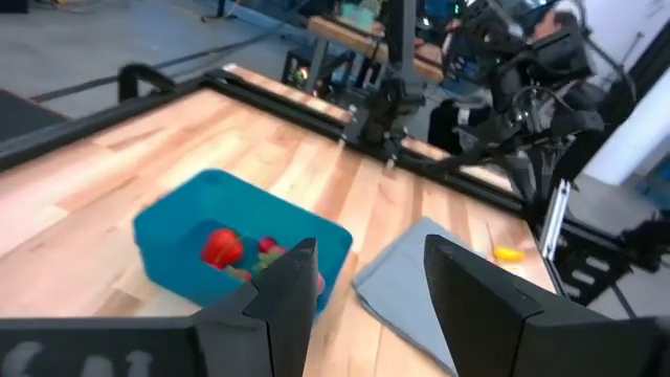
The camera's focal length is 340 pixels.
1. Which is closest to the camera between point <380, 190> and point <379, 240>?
point <379, 240>
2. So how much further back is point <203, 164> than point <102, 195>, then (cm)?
about 10.8 centimetres
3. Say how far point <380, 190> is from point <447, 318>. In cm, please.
about 52.3 centimetres
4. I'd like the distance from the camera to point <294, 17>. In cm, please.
about 421.6 centimetres
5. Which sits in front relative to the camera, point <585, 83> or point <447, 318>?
point <447, 318>
